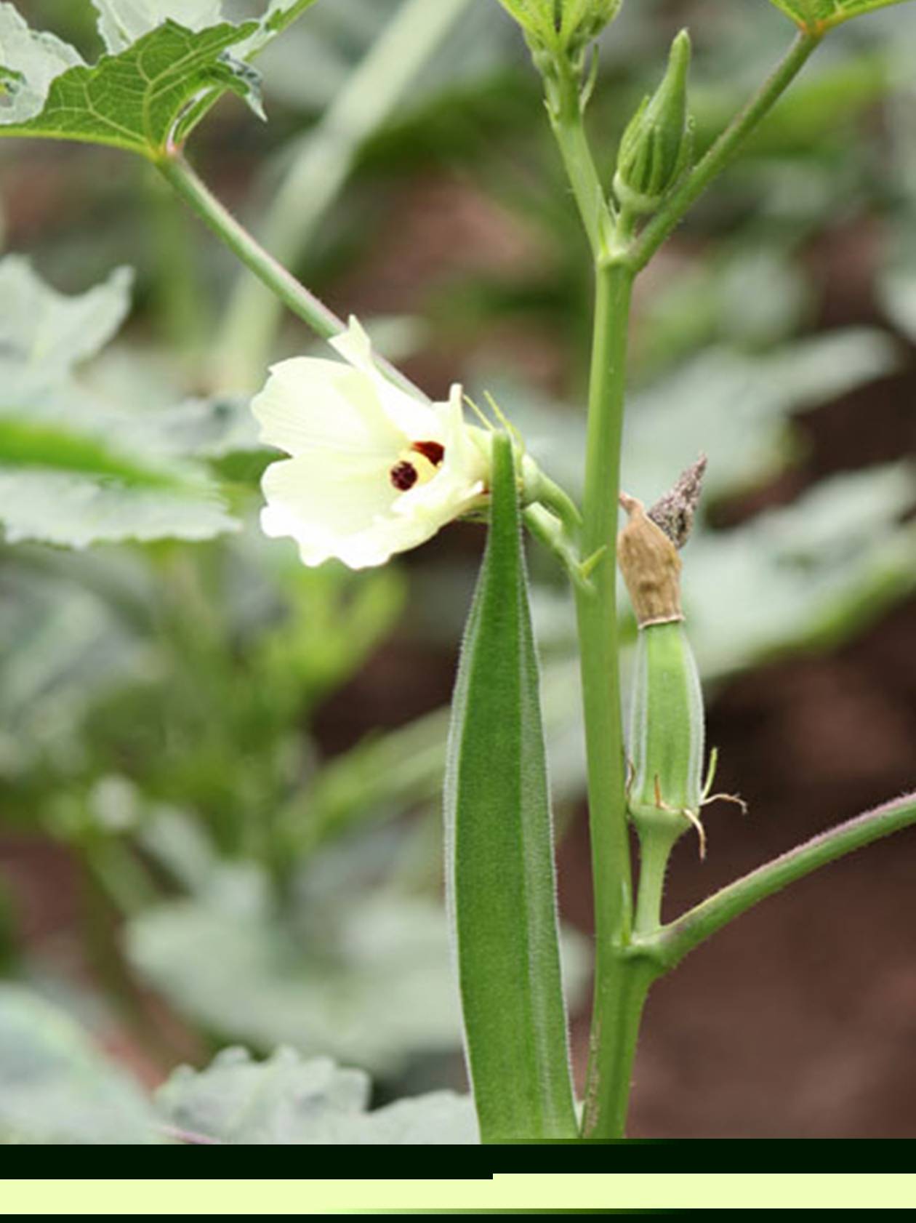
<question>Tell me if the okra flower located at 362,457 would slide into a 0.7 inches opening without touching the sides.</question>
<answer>no</answer>
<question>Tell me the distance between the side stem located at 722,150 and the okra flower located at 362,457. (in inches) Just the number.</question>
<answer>3</answer>
